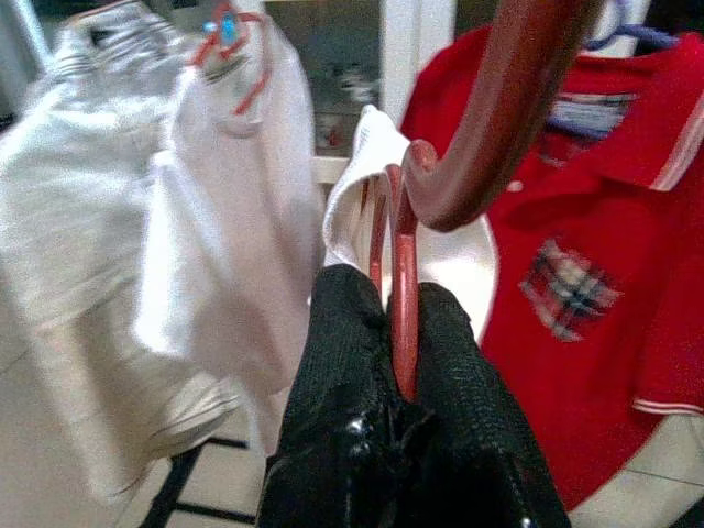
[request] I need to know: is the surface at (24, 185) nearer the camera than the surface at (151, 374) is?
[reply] yes
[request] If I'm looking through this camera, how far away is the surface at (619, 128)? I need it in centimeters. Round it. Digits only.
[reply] 33
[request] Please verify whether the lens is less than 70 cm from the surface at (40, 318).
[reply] yes
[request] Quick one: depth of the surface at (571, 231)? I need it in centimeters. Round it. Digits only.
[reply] 40
